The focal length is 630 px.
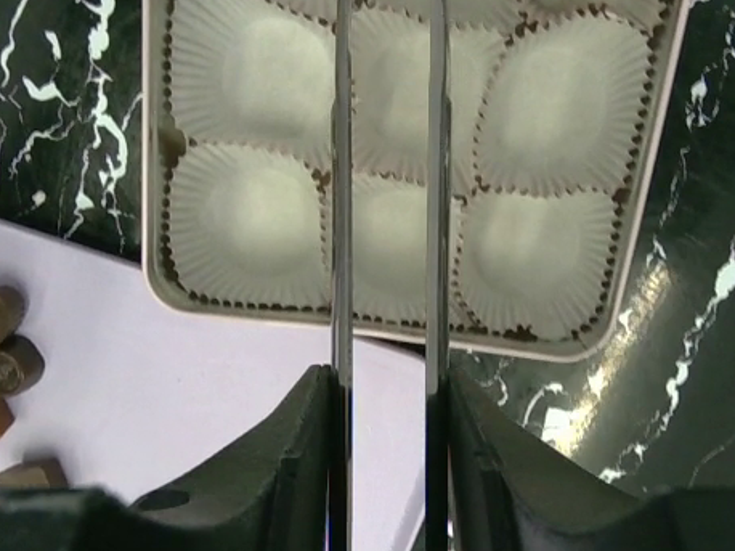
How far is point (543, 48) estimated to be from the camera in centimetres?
23.8

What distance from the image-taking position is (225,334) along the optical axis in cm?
30.4

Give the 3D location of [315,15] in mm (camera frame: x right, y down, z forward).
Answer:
(-19, -96, 236)

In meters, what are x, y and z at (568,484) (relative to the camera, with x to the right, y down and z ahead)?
(0.025, 0.026, 0.077)

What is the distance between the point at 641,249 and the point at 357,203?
0.131m

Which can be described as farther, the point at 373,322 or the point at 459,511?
the point at 373,322

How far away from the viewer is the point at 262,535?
0.215 feet

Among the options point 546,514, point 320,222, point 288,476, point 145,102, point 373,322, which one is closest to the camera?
point 546,514

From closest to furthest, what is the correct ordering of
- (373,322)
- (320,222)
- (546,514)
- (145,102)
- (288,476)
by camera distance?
(546,514)
(288,476)
(145,102)
(373,322)
(320,222)

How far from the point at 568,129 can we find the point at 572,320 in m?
0.078

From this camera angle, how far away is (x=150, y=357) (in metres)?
0.310

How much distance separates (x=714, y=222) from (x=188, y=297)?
0.759ft

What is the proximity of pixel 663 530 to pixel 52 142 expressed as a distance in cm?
30.9

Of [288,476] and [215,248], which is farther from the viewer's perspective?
[215,248]

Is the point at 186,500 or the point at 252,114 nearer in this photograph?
the point at 186,500

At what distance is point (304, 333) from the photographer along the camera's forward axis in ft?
0.984

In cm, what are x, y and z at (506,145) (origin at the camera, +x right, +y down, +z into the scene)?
(5.5, -5.1, 24.8)

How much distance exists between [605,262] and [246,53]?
169 mm

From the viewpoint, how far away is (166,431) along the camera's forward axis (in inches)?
12.64

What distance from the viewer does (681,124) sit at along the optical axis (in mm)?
266

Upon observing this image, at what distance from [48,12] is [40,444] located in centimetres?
20.9

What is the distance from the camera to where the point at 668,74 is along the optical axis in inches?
8.55

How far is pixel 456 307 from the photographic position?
253mm
